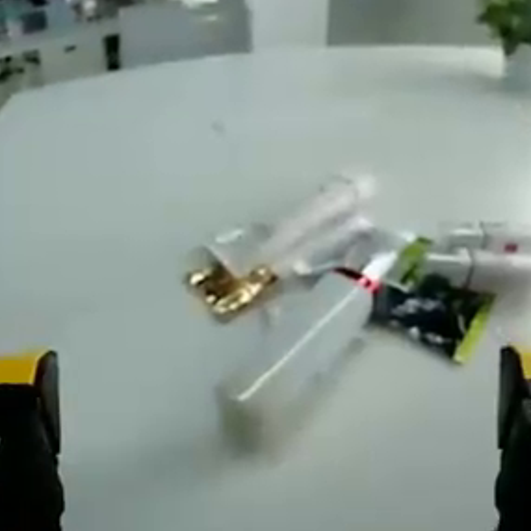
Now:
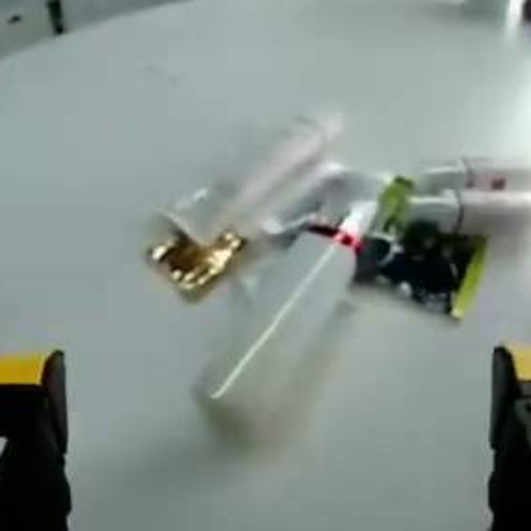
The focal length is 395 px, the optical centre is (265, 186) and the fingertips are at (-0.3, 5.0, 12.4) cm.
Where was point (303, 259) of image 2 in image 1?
[326, 296]
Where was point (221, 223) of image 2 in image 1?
[256, 260]
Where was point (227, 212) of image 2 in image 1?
[261, 252]
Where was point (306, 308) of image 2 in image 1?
[324, 340]
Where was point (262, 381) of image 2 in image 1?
[279, 399]
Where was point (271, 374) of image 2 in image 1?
[288, 393]
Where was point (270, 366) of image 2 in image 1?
[288, 381]
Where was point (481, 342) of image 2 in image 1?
[480, 385]
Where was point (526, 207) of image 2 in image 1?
out of view
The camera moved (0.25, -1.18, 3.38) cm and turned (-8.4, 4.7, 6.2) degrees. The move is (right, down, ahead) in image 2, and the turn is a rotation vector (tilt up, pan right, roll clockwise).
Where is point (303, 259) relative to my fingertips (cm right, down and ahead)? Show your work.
Same point in image 1: (326, 296)
Lens distortion: too large to triangulate
Depth by eye ≈ 22.3 cm
Right of the camera = (x - centre x) · depth / focal length = (303 - 265) · 22.3 / 395 = 2.1 cm
Down from the camera = (y - centre y) · depth / focal length = (259 - 186) · 22.3 / 395 = 4.1 cm
Offset = (right, down, depth) - fingertips = (2.1, 4.1, 22.3) - (-0.3, 5.0, 12.4) = (2.4, -0.9, 9.9) cm
Would the fingertips close on that exact spot? no
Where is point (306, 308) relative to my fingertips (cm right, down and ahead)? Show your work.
Same point in image 1: (324, 340)
Lens distortion: too large to triangulate
Depth by eye ≈ 20.4 cm
Right of the camera ≈ 2.2 cm
Down from the camera ≈ 6.5 cm
Offset = (right, down, depth) - fingertips = (2.2, 6.5, 20.4) - (-0.3, 5.0, 12.4) = (2.5, 1.5, 8.0) cm
Would the fingertips close on that exact spot? no
